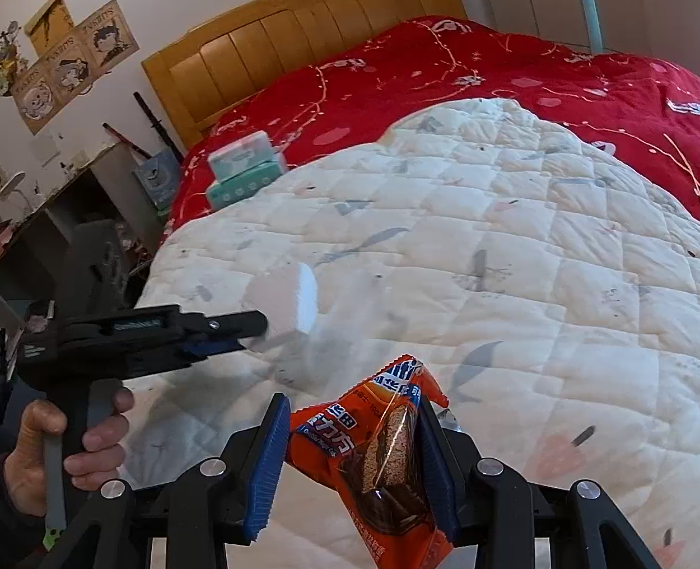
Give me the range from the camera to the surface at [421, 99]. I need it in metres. 0.776
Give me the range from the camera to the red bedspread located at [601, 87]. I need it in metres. 0.635
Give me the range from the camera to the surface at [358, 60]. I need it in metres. 1.311
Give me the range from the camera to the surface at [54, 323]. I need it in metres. 0.150
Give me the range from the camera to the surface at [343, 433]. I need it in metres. 0.111
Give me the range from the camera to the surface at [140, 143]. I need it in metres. 1.578
